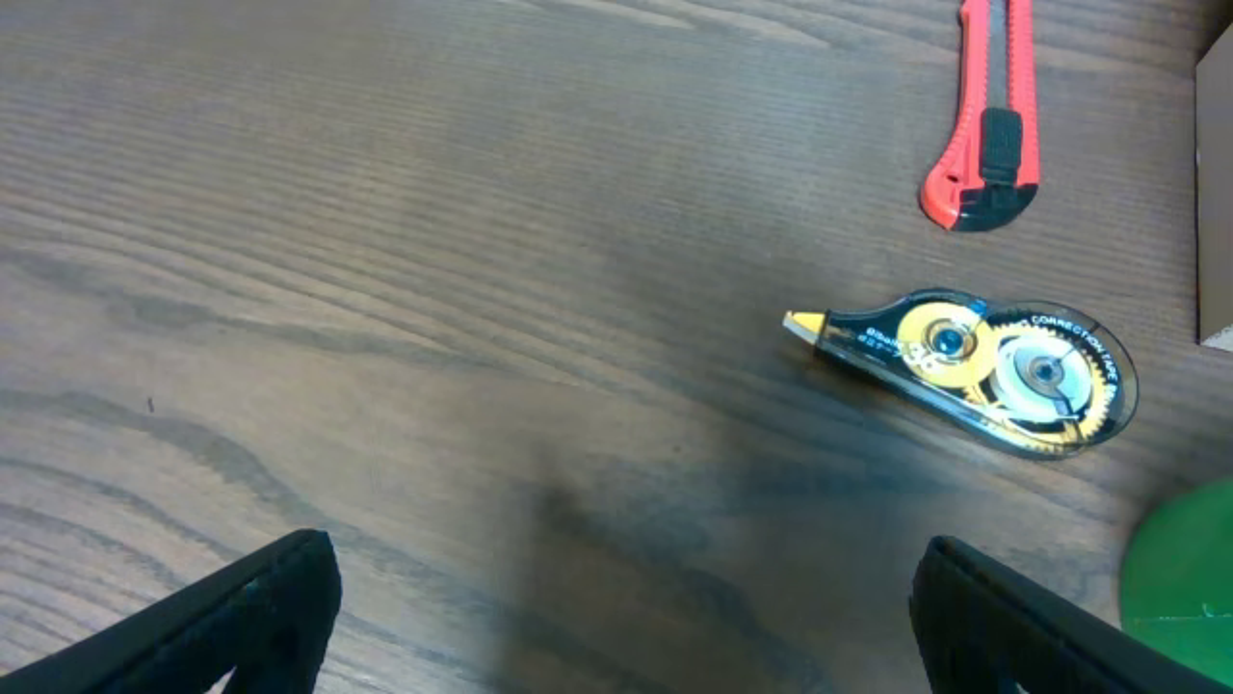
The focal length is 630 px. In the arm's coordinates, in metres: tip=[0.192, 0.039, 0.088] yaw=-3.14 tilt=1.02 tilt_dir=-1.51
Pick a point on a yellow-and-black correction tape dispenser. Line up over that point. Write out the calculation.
Yellow-and-black correction tape dispenser: pixel (983, 357)
Going straight down, the gripper lands at: (644, 650)
Gap right in the image ≈ 0.111 m
Gap up in the image ≈ 0.084 m
Image right, in the arm's axes = (cos(yaw), sin(yaw)) = (cos(-3.14), sin(-3.14)) = (-1.000, -0.002)
Image up, in the arm's axes = (-sin(yaw), cos(yaw)) = (0.002, -1.000)
Move = gap right × image right + gap up × image up = 0.111 × (-1.000, -0.002) + 0.084 × (0.002, -1.000) = (-0.111, -0.084) m
Goal = tip + move = (0.192, 0.039) + (-0.111, -0.084) = (0.081, -0.045) m
Distance to move = √((-0.111)² + (-0.084)²) = 0.139 m
Lined up already (within 0.02 m)? 0.139 ≥ 0.02, so no
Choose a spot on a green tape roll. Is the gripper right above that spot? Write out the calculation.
Green tape roll: pixel (1185, 567)
Going straight down, the gripper lands at: (644, 650)
Gap right in the image ≈ 0.139 m
Gap up in the image ≈ 0.016 m
Image right, in the arm's axes = (cos(yaw), sin(yaw)) = (cos(-3.14), sin(-3.14)) = (-1.000, -0.002)
Image up, in the arm's axes = (-sin(yaw), cos(yaw)) = (0.002, -1.000)
Move = gap right × image right + gap up × image up = 0.139 × (-1.000, -0.002) + 0.016 × (0.002, -1.000) = (-0.139, -0.016) m
Goal = tip + move = (0.192, 0.039) + (-0.139, -0.016) = (0.053, 0.023) m
Distance to move = √((-0.139)² + (-0.016)²) = 0.140 m
Lined up (within 0.02 m)? 0.140 ≥ 0.02, so no
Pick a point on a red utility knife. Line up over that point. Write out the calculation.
Red utility knife: pixel (987, 116)
Going straight down, the gripper lands at: (644, 650)
Gap right in the image ≈ 0.143 m
Gap up in the image ≈ 0.195 m
Image right, in the arm's axes = (cos(yaw), sin(yaw)) = (cos(-3.14), sin(-3.14)) = (-1.000, -0.002)
Image up, in the arm's axes = (-sin(yaw), cos(yaw)) = (0.002, -1.000)
Move = gap right × image right + gap up × image up = 0.143 × (-1.000, -0.002) + 0.195 × (0.002, -1.000) = (-0.143, -0.195) m
Goal = tip + move = (0.192, 0.039) + (-0.143, -0.195) = (0.049, -0.156) m
Distance to move = √((-0.143)² + (-0.195)²) = 0.242 m
Lined up already (within 0.02 m)? 0.242 ≥ 0.02, so no
